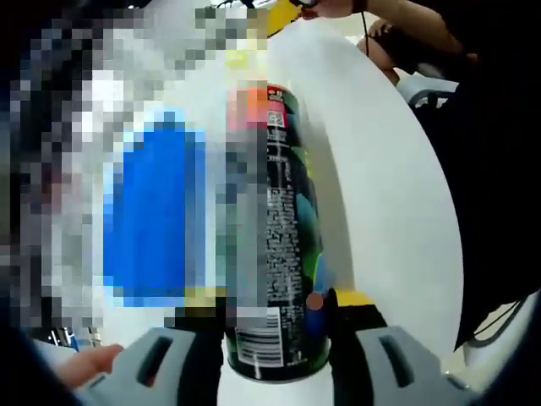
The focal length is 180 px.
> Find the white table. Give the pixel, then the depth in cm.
(380, 194), 12.9 cm
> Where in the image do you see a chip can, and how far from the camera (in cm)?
(273, 237), 8.4 cm
